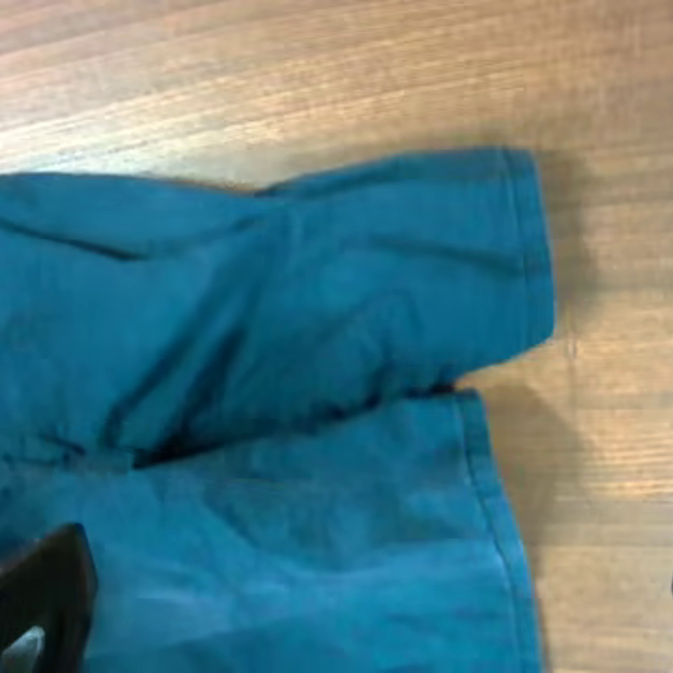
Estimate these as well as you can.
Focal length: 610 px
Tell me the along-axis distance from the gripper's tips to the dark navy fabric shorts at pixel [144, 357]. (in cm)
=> About 23.9 cm
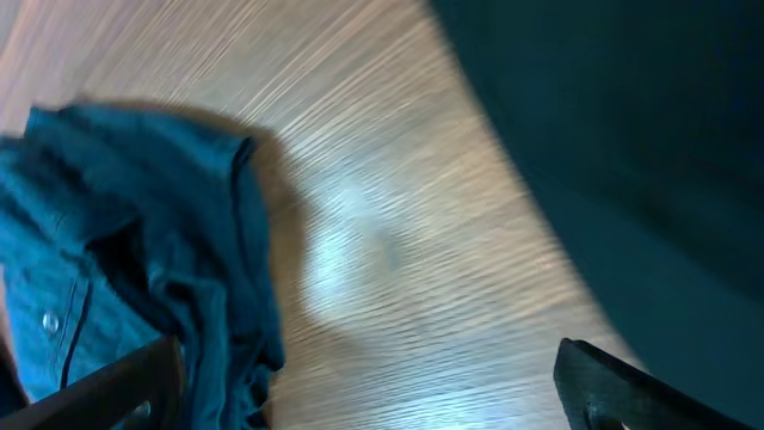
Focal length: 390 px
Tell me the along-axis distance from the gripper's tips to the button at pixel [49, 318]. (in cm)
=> About 12.7 cm
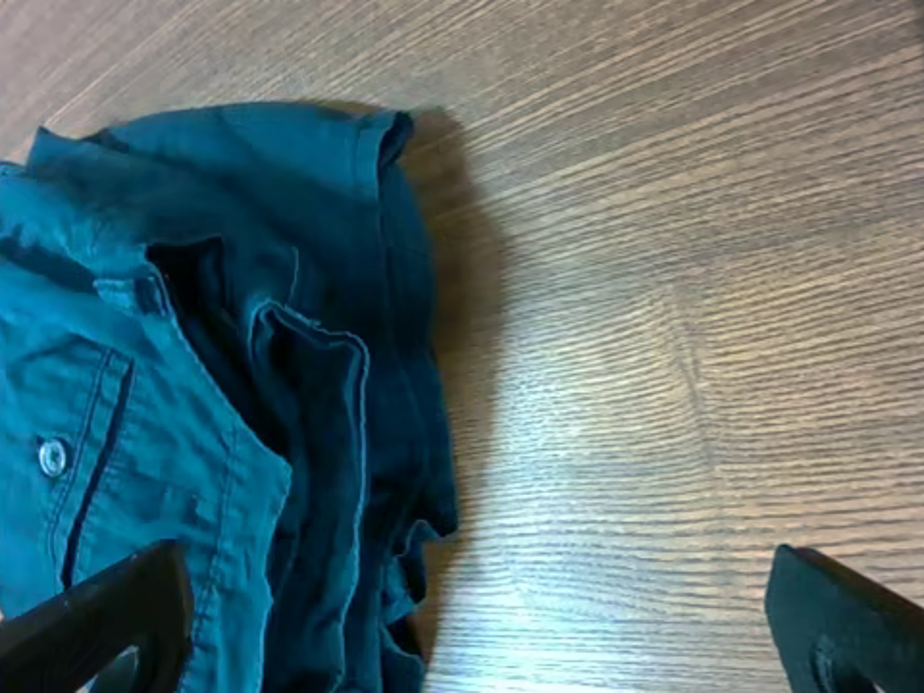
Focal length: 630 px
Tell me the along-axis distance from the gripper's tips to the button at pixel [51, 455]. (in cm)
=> About 10.7 cm
